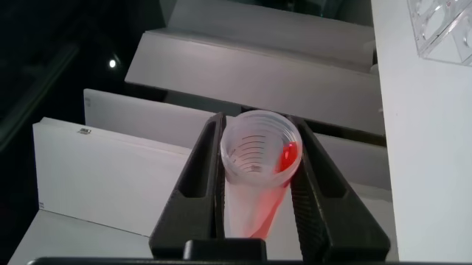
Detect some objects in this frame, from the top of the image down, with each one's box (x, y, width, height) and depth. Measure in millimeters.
white panel: [372, 0, 100, 262], 298 mm
white panel: [167, 0, 208, 68], 2032 mm
white panel: [125, 31, 259, 103], 1560 mm
white panel: [84, 89, 306, 101], 1077 mm
white panel: [33, 123, 157, 113], 982 mm
white panel: [350, 183, 48, 78], 826 mm
white panel: [224, 188, 78, 72], 925 mm
white panel: [8, 210, 145, 55], 1036 mm

